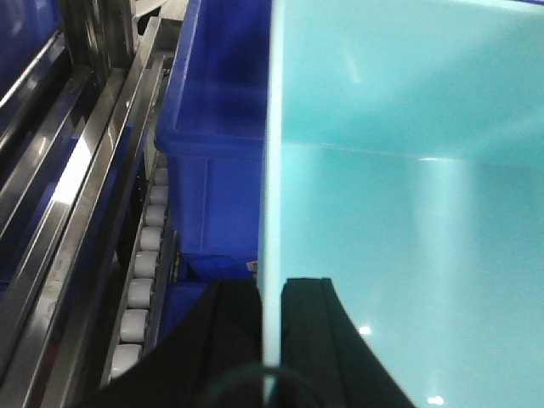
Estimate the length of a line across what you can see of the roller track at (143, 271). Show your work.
Actual span ≈ 4.6 cm
Edge pixels: (128, 268), (167, 277)
Span in pixels = √((167 - 128)² + (277 - 268)²) = 40 px
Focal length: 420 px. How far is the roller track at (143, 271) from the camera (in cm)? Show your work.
Distance = focal length · actual span / span in pixels = 420 · 4.6 / 40 = 48.3 cm
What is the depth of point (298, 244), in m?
0.228
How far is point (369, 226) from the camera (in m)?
0.228
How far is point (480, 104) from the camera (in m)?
0.239
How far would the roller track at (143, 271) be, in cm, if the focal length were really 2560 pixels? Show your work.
Distance = focal length · actual span / span in pixels = 2560 · 4.6 / 40 = 294.4 cm
